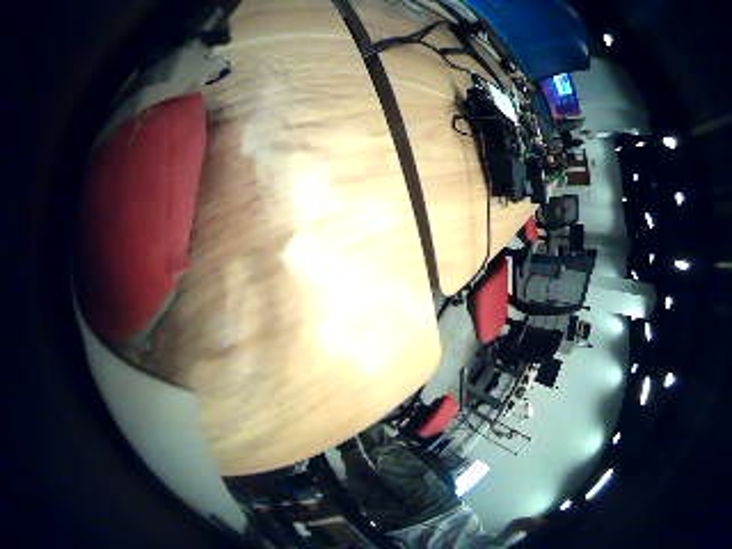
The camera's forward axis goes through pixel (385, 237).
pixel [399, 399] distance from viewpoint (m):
0.133
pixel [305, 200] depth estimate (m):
0.078
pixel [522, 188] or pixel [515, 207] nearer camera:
pixel [522, 188]
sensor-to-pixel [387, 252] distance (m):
0.108
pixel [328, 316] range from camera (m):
0.090
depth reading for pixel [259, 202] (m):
0.067
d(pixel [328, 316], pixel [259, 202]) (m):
0.069
